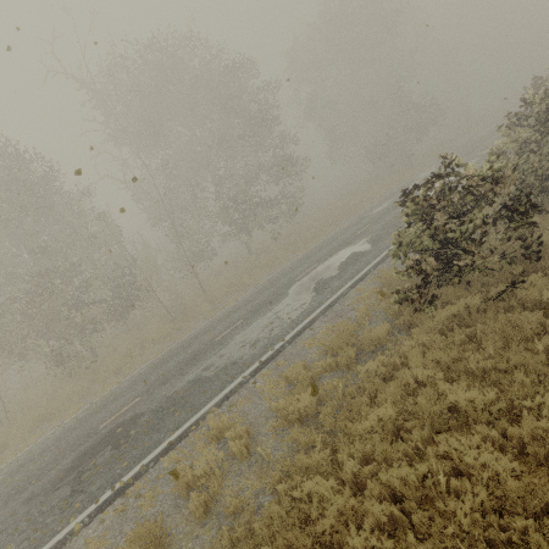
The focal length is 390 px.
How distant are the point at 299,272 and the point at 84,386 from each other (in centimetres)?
1097

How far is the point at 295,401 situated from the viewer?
7.53 meters

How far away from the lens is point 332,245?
2076cm

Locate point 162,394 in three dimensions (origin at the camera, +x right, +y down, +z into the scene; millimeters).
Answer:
(-3432, 3703, 11265)

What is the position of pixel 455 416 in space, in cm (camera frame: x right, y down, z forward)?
(276, 223, 612)

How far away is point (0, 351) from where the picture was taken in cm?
1960

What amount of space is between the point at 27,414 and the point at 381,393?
16.0m

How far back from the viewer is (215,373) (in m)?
11.2

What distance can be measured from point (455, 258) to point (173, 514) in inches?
309

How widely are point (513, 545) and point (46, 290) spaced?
19.5 metres

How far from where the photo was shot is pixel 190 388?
35.6 ft

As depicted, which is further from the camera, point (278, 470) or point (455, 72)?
point (455, 72)

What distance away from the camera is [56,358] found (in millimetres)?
18914

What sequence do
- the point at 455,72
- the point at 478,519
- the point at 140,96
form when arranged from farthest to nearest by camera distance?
1. the point at 455,72
2. the point at 140,96
3. the point at 478,519

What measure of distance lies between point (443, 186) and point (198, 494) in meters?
8.06

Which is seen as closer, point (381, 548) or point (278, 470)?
point (381, 548)

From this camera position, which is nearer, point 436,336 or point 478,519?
point 478,519

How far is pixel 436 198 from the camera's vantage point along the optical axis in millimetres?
8751

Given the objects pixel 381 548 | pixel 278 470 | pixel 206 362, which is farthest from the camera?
pixel 206 362
